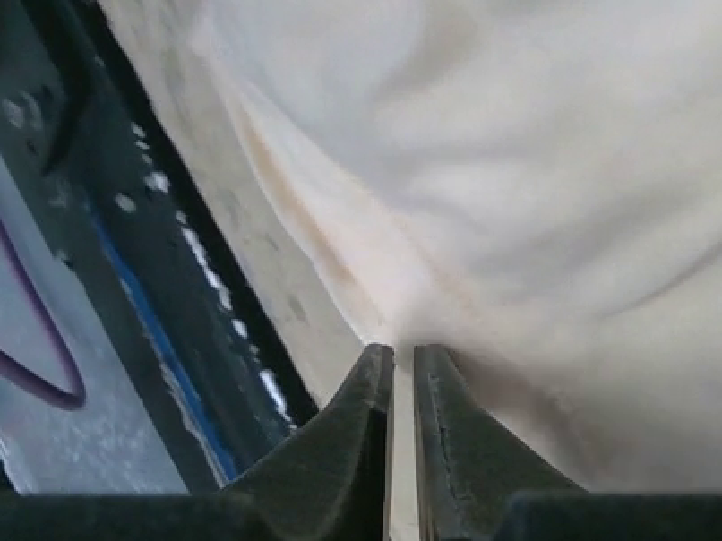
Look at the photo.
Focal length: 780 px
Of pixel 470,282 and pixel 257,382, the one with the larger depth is pixel 257,382.
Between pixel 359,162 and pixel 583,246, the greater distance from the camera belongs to pixel 359,162.
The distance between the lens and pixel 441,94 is 5 in.
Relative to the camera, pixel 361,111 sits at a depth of 5 in.
